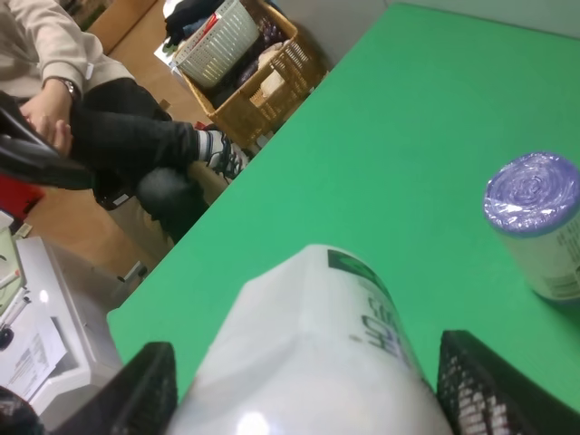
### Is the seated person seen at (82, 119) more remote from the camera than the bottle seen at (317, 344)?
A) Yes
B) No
A) Yes

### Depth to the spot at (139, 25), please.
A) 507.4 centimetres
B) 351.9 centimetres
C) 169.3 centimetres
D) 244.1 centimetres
B) 351.9 centimetres

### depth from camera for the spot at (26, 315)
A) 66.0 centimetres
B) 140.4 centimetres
B) 140.4 centimetres

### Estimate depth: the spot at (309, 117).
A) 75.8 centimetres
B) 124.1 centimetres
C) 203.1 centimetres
A) 75.8 centimetres

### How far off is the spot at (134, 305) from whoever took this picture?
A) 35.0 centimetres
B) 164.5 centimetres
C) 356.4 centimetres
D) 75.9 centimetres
D) 75.9 centimetres

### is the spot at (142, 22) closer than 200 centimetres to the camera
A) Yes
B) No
B) No

